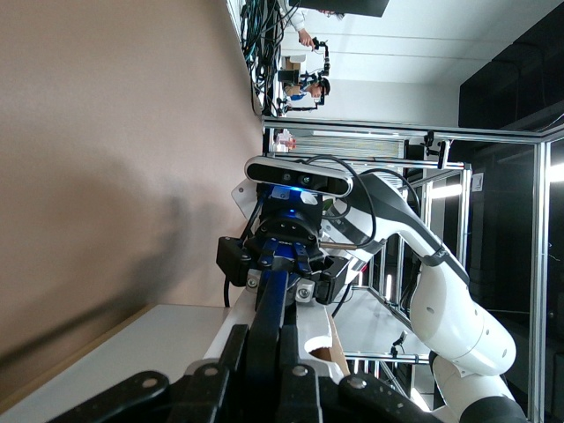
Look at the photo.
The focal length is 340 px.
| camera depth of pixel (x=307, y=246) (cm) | 30.2 |
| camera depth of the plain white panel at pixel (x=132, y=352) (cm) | 29.1 |
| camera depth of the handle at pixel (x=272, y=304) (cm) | 16.6 |
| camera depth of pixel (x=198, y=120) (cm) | 57.1 |
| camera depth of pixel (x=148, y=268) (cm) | 41.4 |
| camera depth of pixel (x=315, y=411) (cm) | 8.9 |
